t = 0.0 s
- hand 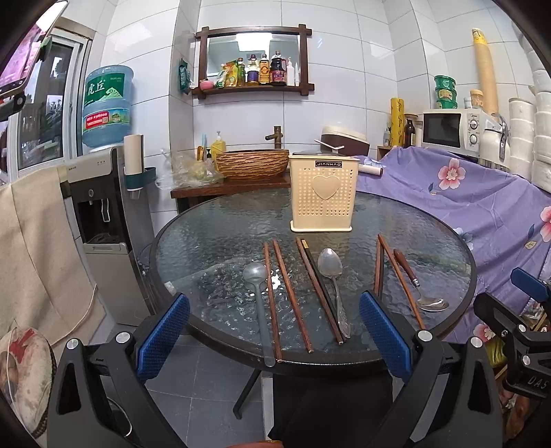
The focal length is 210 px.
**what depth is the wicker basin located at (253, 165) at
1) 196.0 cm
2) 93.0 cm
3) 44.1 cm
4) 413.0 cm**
2

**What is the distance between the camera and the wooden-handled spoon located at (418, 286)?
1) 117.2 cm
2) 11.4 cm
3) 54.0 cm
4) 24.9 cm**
4

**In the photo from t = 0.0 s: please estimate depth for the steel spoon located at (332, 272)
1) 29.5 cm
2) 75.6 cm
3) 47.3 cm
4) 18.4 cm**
1

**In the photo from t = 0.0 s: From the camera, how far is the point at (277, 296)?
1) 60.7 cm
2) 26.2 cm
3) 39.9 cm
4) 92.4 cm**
2

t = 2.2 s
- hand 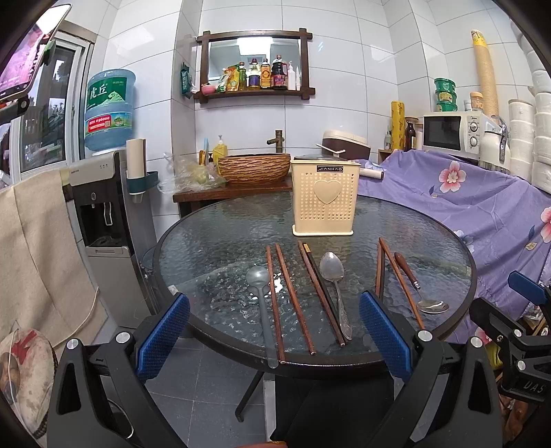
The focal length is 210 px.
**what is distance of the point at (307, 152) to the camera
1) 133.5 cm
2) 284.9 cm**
1

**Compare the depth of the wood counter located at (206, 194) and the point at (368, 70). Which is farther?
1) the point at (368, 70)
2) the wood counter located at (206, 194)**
1

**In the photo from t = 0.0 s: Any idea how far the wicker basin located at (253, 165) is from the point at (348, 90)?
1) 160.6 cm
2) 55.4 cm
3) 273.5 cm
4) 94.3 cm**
4

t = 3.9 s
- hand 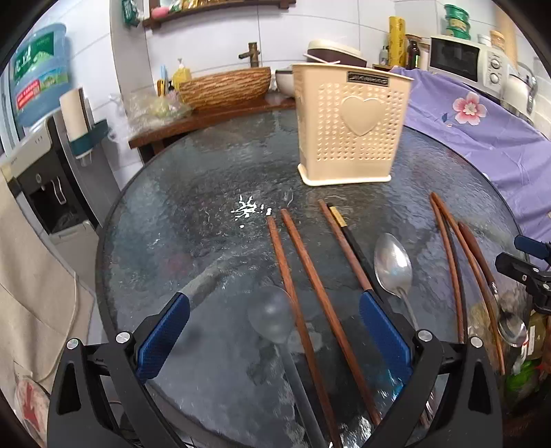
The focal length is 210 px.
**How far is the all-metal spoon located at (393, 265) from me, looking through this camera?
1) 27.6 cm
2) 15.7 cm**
2

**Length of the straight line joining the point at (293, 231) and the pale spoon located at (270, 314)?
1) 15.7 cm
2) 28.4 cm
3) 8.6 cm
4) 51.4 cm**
3

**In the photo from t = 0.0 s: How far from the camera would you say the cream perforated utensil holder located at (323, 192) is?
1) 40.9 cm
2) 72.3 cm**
1

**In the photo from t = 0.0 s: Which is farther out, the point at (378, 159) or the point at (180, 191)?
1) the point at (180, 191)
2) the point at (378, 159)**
2

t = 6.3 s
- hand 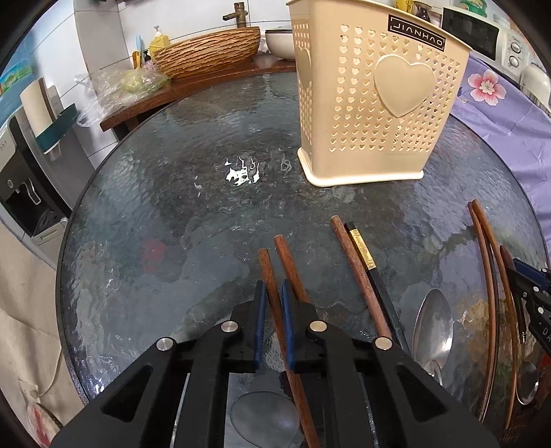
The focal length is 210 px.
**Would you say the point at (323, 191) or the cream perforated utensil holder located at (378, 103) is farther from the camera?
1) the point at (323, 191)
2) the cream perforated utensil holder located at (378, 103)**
1

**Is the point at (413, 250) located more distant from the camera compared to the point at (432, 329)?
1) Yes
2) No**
1

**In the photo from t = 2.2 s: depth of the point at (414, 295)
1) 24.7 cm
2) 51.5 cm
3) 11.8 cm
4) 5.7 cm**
1

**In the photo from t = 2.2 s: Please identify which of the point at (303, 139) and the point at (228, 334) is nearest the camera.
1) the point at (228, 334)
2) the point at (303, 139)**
1

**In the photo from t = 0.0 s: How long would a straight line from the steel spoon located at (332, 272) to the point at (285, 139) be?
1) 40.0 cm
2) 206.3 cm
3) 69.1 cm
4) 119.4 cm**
4

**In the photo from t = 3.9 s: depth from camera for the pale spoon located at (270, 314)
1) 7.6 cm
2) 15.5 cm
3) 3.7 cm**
2

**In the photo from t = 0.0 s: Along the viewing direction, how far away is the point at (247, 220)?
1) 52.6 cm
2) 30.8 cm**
1

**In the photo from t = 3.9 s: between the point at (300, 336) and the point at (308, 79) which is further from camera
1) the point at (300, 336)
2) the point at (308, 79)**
2

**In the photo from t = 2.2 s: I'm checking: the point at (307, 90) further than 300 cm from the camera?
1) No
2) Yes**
1

